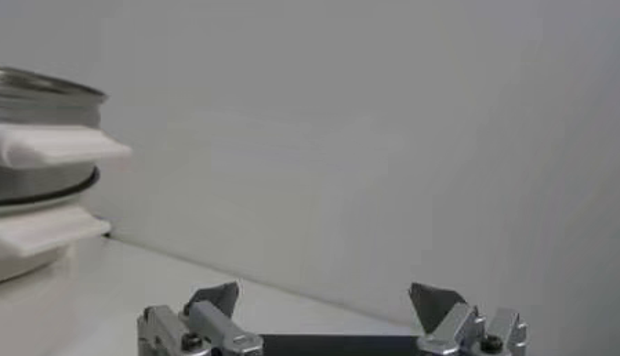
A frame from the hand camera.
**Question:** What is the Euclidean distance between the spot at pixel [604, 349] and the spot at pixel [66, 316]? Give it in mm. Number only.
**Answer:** 593

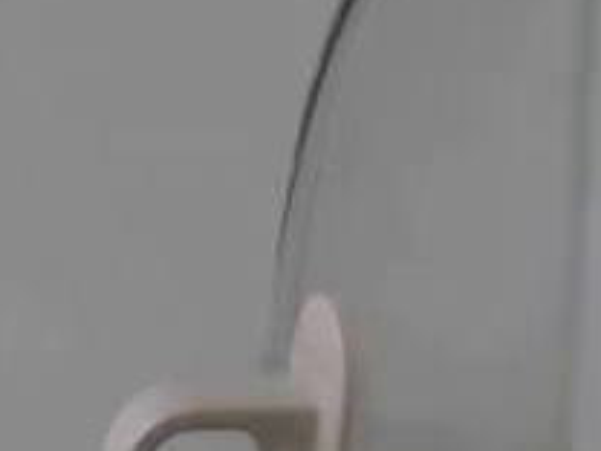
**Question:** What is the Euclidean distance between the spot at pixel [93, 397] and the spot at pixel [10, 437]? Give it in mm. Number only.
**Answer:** 69

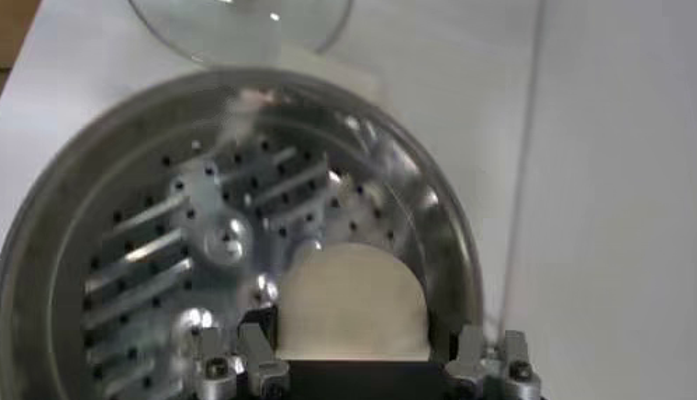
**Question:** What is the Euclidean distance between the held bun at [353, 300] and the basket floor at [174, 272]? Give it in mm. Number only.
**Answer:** 175

